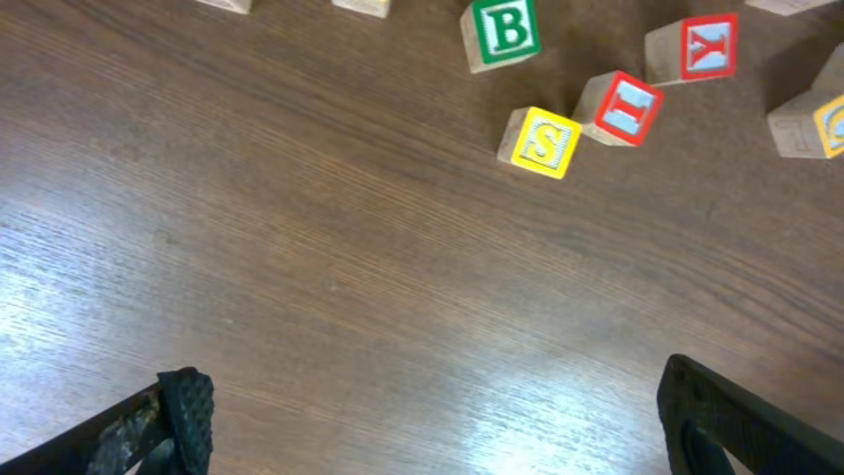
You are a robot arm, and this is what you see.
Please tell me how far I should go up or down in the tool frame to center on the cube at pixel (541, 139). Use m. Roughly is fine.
up 0.02 meters
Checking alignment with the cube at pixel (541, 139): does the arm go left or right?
right
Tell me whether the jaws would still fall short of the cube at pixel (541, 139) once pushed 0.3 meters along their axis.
nope
